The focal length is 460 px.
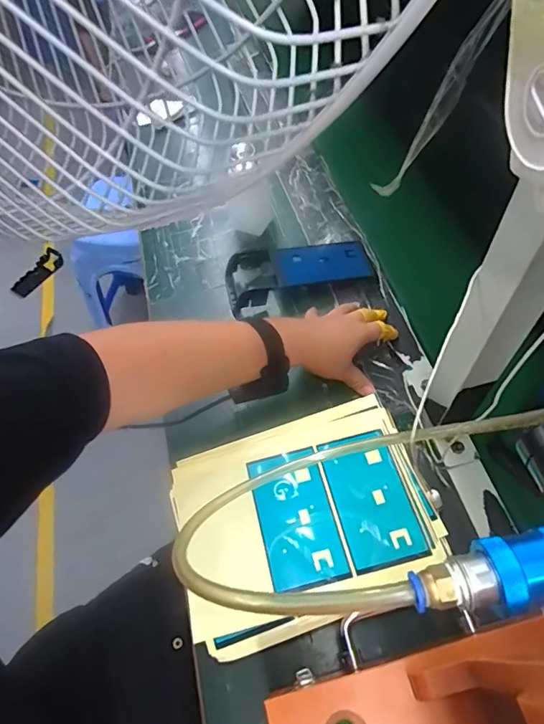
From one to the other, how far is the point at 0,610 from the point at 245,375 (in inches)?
18.59

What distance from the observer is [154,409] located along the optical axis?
0.435m

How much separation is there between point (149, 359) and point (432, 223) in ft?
1.336

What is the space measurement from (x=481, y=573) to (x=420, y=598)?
0.080 feet

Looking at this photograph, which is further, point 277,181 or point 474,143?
point 277,181

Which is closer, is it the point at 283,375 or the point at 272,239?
the point at 283,375

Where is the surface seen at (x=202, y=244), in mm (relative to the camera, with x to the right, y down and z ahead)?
(-113, -193, 752)

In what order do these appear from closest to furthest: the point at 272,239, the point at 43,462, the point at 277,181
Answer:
1. the point at 43,462
2. the point at 272,239
3. the point at 277,181

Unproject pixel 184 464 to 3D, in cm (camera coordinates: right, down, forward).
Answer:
(-9.2, 10.7, 47.8)

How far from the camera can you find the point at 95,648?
20.10 inches

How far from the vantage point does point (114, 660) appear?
1.657 ft

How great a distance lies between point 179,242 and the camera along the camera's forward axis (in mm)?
760

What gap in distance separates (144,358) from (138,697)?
37.1 cm

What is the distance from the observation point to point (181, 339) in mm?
423

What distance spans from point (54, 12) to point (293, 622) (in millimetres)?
447

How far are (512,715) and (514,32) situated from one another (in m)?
0.425

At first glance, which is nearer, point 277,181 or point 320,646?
point 320,646

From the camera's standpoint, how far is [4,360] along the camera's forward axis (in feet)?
1.126

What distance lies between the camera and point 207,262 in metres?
0.736

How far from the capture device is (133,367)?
0.408 metres

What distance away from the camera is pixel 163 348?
1.370ft

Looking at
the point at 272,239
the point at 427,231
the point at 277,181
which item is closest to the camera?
the point at 427,231

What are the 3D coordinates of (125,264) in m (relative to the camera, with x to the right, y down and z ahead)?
(-0.389, -0.260, 1.218)
